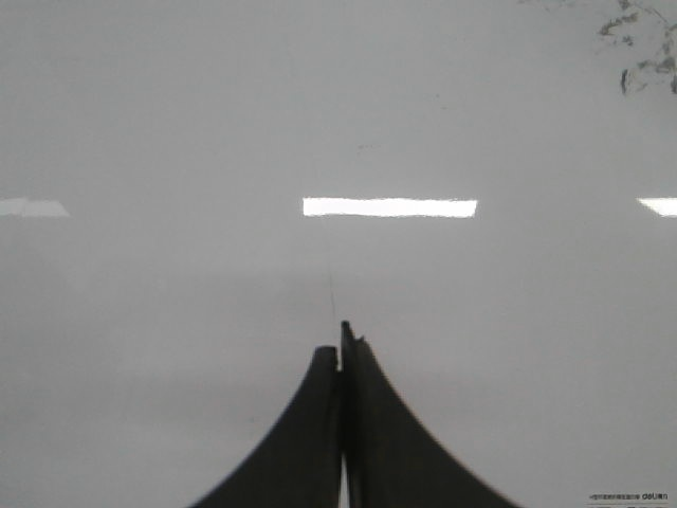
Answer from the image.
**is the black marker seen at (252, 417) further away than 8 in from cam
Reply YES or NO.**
I can't find the black marker in this picture.

